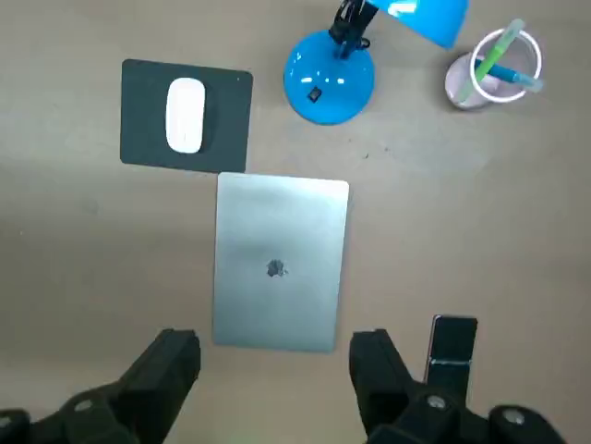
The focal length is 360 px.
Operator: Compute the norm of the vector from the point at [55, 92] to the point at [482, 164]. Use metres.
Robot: 0.691
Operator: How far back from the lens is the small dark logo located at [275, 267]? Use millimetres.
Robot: 600
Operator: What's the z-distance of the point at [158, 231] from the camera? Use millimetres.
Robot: 600
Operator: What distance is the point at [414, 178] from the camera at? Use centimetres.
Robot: 56.9
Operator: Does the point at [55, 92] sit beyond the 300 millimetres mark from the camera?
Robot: yes
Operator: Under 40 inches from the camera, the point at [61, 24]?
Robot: yes
